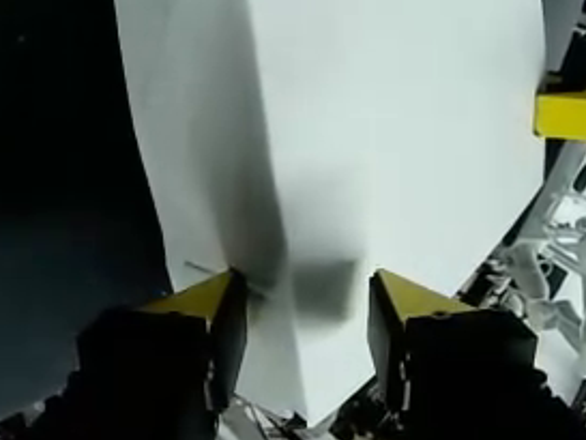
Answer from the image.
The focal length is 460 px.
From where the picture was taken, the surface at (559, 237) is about 1.75 metres away.
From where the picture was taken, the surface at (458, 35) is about 0.13 metres away.
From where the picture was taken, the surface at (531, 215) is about 1.36 metres away.
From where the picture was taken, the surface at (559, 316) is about 1.50 metres away.
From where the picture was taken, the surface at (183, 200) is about 0.12 metres away.
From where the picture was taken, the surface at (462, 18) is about 0.13 metres away.
